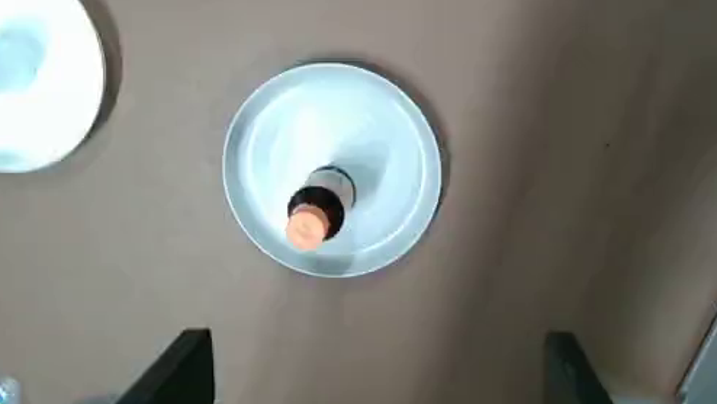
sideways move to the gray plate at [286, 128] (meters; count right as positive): -0.104
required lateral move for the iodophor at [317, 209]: left
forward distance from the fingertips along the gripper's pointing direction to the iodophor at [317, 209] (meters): 0.245
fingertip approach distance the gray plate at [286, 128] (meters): 0.329
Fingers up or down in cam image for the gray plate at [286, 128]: up
